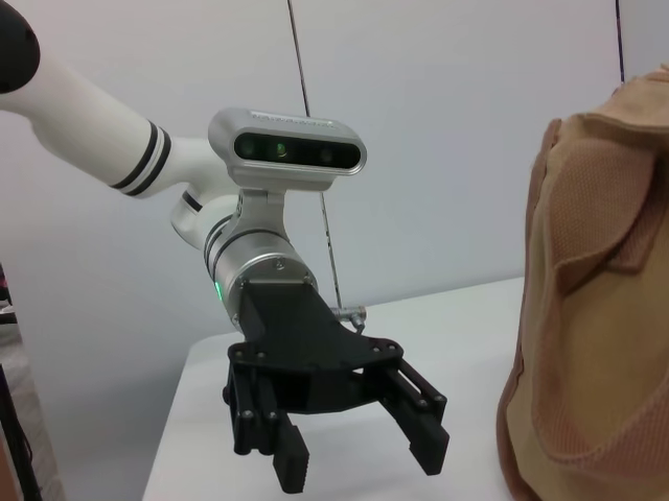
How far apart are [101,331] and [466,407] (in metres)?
0.48

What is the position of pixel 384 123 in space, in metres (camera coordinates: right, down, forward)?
(0.052, -0.158, 0.778)

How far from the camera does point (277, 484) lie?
1.469ft

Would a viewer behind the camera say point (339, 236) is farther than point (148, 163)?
Yes

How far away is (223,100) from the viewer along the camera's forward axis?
750 mm

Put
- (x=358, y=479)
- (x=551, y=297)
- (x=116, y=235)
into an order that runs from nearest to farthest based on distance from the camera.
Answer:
(x=551, y=297), (x=358, y=479), (x=116, y=235)

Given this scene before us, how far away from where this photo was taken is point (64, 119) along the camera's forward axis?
0.46 m

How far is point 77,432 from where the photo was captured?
2.625 feet

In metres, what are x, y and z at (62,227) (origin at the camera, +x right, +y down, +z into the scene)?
(-0.329, -0.030, 0.752)

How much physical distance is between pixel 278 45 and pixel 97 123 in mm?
326

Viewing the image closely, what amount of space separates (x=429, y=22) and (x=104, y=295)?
0.51m

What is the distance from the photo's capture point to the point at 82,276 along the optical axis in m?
0.77

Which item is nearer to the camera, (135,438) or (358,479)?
(358,479)

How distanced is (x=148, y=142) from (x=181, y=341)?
1.170ft

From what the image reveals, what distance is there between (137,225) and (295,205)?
0.624ft

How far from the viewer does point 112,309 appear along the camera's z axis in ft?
2.55

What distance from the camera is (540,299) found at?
0.34 meters

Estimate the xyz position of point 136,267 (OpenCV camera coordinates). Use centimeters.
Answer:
(-24.9, 1.9, 77.1)

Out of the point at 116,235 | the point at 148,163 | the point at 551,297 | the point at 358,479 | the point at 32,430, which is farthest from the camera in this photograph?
the point at 32,430

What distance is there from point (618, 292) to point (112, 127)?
371mm

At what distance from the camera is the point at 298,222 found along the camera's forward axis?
0.79 metres

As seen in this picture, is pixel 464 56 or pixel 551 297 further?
pixel 464 56

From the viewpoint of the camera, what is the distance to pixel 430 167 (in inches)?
31.29
